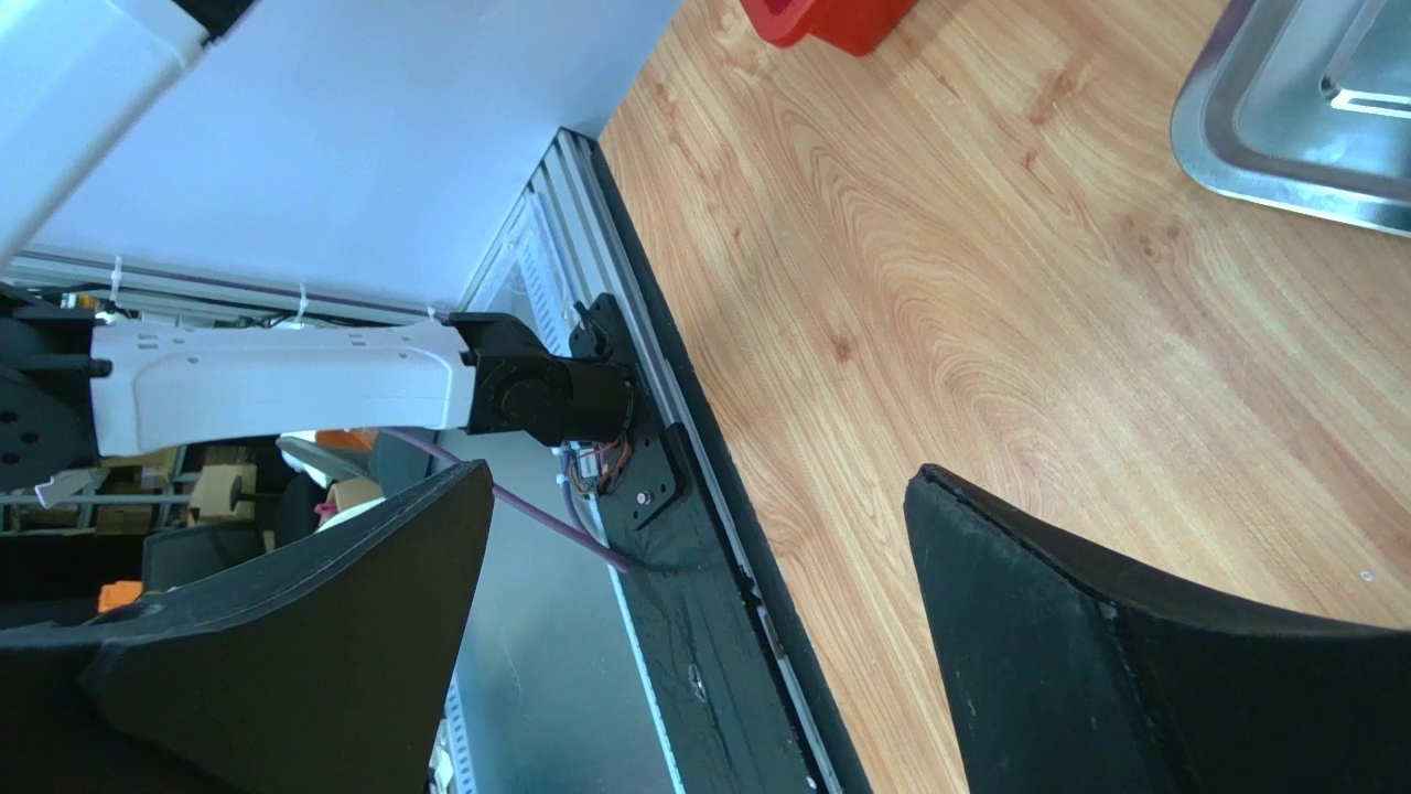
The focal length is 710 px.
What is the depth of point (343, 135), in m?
0.65
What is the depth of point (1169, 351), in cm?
29.7
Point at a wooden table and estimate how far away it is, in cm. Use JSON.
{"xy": [1027, 282], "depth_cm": 34.6}
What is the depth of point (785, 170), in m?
0.48
